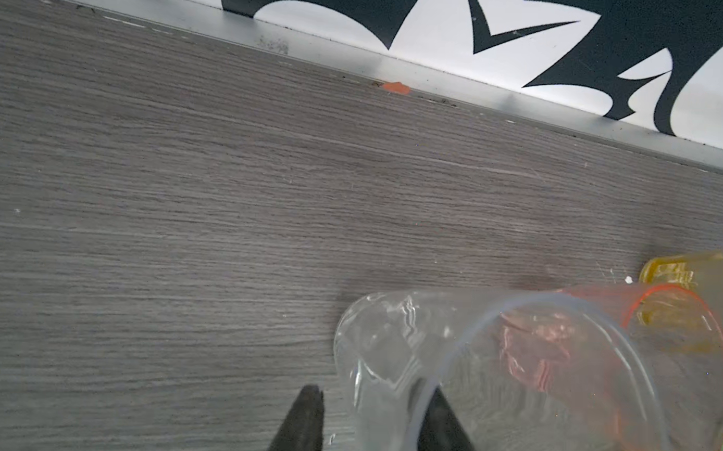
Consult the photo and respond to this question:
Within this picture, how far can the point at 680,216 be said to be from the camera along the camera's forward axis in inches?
12.56

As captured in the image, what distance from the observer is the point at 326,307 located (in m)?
0.219

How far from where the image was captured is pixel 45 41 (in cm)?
18.9

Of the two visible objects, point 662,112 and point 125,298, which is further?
point 662,112

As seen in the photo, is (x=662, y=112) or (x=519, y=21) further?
(x=662, y=112)

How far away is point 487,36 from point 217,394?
27.4 centimetres

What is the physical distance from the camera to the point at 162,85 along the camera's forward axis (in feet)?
0.670

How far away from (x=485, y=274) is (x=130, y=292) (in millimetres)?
223

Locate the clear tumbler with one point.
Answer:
[477, 358]

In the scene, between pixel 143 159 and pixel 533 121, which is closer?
pixel 143 159

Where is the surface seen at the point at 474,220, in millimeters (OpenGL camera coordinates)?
(83, 4, -256)

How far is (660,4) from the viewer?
20.1 centimetres

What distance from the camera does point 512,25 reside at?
0.229m

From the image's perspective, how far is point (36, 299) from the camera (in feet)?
0.589

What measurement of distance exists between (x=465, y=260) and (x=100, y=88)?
9.76 inches

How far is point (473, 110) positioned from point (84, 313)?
274 mm

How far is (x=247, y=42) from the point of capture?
0.227 m

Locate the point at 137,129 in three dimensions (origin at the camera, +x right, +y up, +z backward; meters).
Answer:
(-0.127, 0.052, -0.199)
